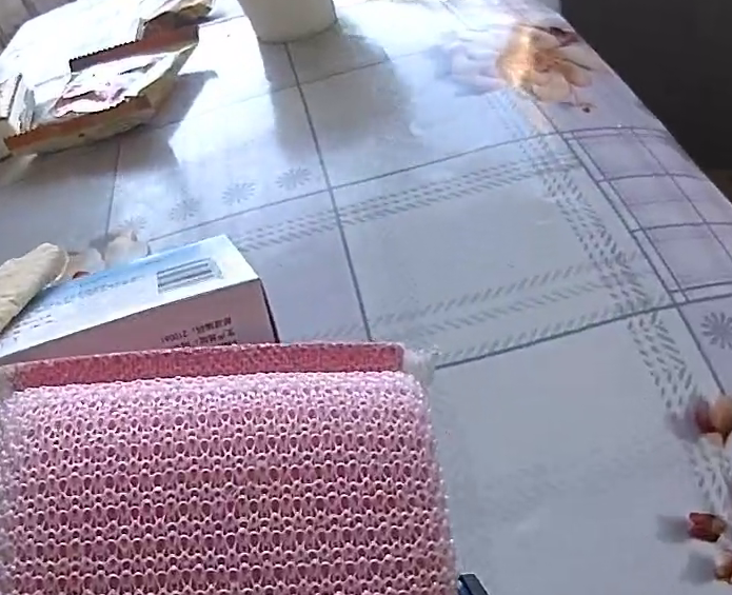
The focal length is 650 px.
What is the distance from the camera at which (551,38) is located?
322 mm

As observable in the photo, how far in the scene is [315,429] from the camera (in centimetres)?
10.4

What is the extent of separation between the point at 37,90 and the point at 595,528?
1.308 ft

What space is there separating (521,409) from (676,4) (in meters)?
0.804

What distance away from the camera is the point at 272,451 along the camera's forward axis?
10.1cm

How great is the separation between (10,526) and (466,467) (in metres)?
0.118

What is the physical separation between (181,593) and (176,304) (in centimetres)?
7.4

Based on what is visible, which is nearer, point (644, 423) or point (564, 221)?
point (644, 423)

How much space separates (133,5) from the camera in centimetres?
64.7

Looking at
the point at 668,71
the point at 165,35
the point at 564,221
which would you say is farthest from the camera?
the point at 668,71

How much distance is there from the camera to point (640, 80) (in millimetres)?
820

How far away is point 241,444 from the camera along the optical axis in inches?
3.96

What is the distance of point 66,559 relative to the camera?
85mm

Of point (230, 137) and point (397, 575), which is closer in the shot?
point (397, 575)

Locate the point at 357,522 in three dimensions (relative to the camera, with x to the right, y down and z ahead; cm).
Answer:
(-0.1, 3.5, 9.7)

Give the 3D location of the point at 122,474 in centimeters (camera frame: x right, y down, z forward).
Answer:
(-3.9, 2.8, 9.4)

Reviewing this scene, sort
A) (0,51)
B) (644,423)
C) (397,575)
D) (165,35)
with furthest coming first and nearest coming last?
(0,51)
(165,35)
(644,423)
(397,575)

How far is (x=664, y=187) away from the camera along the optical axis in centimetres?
23.2

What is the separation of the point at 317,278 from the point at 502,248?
0.215 ft

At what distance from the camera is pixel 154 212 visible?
27.2 centimetres

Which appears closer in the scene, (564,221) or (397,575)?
(397,575)

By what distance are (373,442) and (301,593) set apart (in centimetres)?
2.7

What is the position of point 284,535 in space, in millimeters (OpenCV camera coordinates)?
(-12, 36, 93)
